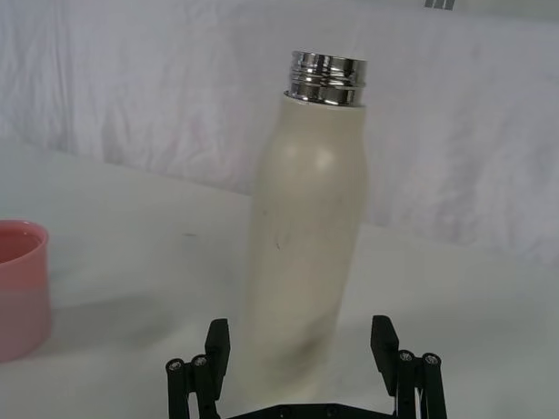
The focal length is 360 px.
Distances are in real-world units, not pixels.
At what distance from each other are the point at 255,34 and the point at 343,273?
18.83 inches

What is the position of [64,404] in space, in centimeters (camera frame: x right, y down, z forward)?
(-13.9, 12.6, 23.1)

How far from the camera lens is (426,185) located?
56.7 cm

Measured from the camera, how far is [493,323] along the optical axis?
1.190ft

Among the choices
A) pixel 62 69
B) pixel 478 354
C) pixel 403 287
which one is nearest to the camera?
pixel 478 354

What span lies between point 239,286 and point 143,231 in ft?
0.530

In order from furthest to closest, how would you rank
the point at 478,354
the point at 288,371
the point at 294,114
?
the point at 478,354 > the point at 288,371 > the point at 294,114

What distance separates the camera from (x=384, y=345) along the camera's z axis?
15.2cm

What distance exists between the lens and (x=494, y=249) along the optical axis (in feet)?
1.874

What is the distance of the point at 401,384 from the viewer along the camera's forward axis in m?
0.137

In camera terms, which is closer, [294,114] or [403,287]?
[294,114]

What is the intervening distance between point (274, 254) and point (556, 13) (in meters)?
0.748

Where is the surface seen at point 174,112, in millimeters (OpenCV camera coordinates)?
(-188, -175, 649)

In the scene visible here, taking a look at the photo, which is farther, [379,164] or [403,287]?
[379,164]

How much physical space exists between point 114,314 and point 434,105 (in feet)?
1.623

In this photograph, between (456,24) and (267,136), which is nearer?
(456,24)

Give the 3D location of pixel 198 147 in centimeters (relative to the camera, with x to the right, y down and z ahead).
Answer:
(-14.8, -11.3, 66.0)

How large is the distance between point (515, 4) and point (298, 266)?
0.729 meters

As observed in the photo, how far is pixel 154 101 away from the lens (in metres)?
0.654

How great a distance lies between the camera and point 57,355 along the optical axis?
265mm

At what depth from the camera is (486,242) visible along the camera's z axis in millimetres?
571

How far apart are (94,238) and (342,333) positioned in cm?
30.1

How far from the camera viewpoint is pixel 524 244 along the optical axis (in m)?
0.555
